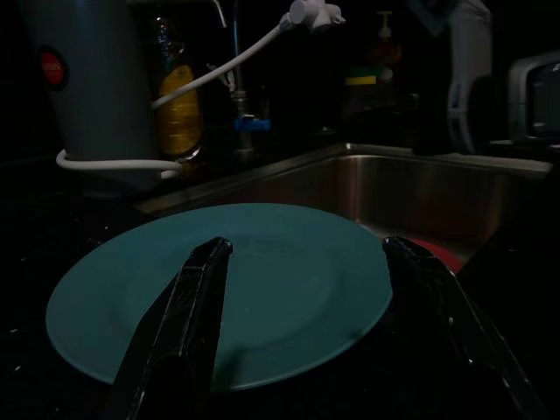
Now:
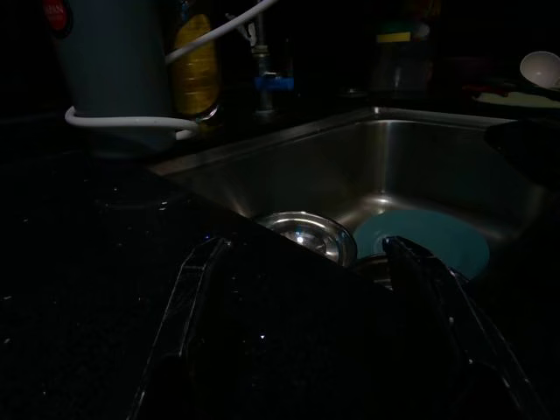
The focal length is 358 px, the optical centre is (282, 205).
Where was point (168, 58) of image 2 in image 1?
[154, 104]
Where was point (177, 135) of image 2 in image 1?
[162, 174]
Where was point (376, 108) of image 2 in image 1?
[348, 145]
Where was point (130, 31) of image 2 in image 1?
[121, 83]
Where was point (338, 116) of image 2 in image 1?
[312, 153]
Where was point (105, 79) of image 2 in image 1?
[97, 126]
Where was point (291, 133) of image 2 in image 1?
[269, 170]
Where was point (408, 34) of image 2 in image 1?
[373, 77]
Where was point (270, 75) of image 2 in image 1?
[248, 117]
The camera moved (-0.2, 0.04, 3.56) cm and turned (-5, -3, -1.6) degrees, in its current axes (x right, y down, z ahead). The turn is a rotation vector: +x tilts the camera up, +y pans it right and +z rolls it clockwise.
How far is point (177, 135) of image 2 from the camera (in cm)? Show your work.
In image 1: (162, 174)
Lens distortion: small
Without the rotation = (162, 174) rotated by (5, 3, 1.6) degrees = (183, 140)
Disparity in x = 183 − 177 = 6 px, too small to triangulate
Depth ≈ 44.6 cm
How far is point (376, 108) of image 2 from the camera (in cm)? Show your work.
In image 1: (348, 145)
Lens distortion: small
Without the rotation = (348, 145) rotated by (5, 3, 1.6) degrees = (371, 114)
Disparity in y = 114 − 108 = 6 px, too small to triangulate
Depth ≈ 73.3 cm
